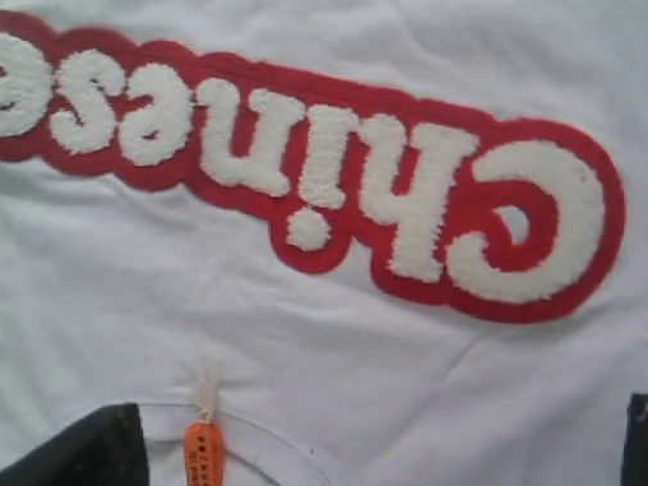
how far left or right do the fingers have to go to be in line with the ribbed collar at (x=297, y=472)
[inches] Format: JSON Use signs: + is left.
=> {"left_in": 1.5}
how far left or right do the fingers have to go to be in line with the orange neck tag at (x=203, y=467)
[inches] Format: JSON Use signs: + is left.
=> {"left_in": 3.3}
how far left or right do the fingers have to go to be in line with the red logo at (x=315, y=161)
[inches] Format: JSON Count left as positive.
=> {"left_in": 1.1}
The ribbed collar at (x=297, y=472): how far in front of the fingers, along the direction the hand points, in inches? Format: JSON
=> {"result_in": 5.8}
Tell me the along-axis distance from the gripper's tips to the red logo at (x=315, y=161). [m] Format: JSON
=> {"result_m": 0.177}
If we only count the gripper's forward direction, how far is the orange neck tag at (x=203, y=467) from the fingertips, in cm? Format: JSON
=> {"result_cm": 14.6}
